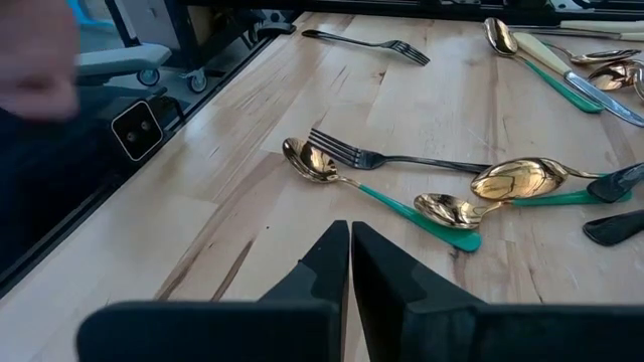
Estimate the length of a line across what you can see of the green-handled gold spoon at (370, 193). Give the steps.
Physical size: about 16.8 cm
Edges: (281, 146), (473, 249)
Size in pixels = sqrt((473 - 281)^2 + (249 - 146)^2) = 218 px
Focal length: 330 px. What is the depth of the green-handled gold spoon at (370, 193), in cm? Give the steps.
Depth = focal length * physical size / size in pixels = 330 * 16.8 / 218 = 25.4 cm
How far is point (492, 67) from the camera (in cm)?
40.6
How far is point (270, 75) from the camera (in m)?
0.423
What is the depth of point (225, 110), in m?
0.368
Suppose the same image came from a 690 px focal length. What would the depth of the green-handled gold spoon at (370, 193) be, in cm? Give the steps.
Depth = focal length * physical size / size in pixels = 690 * 16.8 / 218 = 53.2 cm
